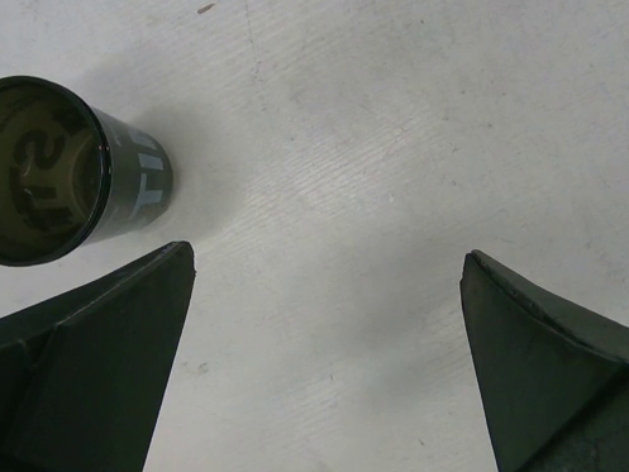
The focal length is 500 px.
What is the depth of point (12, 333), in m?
0.080
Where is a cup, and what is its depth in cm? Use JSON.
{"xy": [44, 176], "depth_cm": 29.0}
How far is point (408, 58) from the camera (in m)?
0.300
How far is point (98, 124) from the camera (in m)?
0.226
